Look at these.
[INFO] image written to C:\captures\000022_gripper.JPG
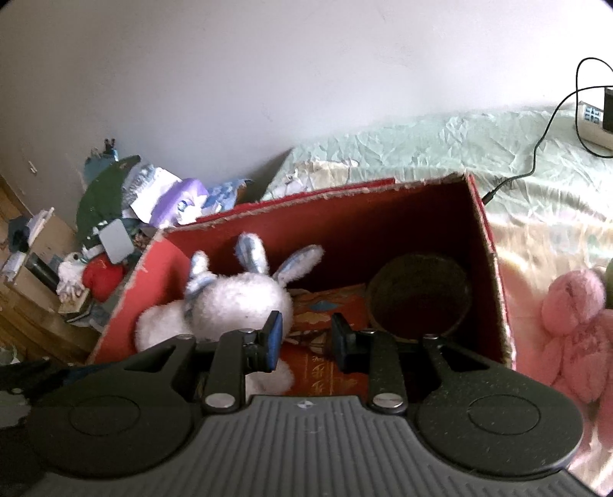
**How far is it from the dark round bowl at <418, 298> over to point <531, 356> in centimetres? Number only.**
11.8

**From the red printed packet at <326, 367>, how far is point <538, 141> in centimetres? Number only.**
45.4

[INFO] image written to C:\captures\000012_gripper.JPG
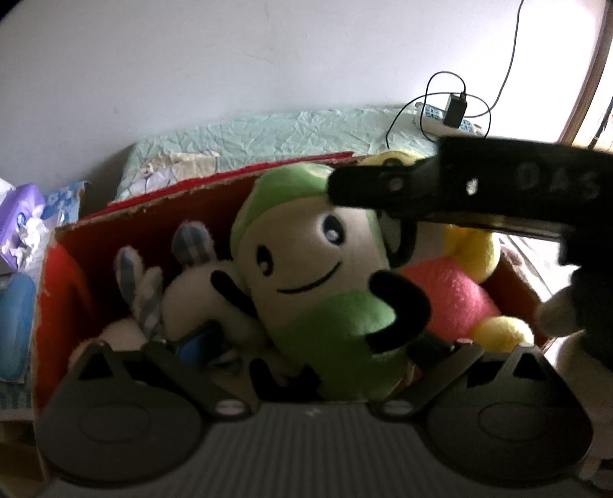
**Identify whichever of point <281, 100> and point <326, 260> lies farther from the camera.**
point <281, 100>

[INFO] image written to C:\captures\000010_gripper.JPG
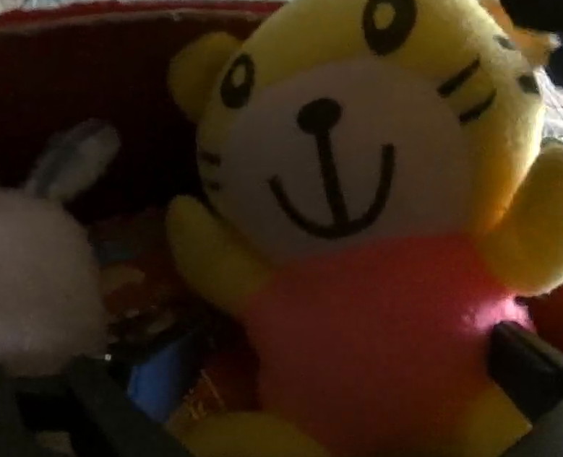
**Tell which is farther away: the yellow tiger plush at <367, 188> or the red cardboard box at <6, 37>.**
red cardboard box

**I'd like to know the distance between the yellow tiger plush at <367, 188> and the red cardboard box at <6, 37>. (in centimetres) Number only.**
12.6

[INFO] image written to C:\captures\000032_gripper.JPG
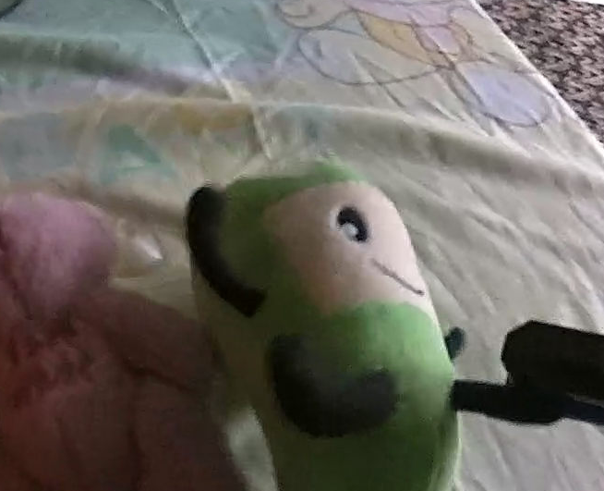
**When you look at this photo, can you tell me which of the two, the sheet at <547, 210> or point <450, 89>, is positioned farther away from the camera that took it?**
point <450, 89>

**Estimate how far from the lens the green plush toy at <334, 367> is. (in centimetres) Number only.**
15.5

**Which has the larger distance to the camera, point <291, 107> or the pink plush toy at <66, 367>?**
point <291, 107>

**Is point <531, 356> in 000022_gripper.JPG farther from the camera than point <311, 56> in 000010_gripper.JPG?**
yes

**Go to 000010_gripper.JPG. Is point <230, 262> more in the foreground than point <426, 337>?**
no

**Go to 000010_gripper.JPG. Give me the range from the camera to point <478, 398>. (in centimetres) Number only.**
12.2

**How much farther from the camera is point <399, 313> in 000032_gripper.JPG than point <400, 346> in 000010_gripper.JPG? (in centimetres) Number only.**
3.6

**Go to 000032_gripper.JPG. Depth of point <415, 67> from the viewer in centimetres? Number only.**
40.3

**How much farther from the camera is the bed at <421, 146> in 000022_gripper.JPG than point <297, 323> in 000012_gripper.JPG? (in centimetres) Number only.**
31.4

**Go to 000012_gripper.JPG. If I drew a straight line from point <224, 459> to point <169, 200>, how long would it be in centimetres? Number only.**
16.9

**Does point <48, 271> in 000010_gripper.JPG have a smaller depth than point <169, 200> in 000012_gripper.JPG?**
yes

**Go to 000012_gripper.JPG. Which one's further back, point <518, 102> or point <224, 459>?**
point <518, 102>

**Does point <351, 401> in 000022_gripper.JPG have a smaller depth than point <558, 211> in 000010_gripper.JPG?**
yes

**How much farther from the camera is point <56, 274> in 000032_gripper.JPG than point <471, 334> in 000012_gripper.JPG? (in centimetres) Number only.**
6.0

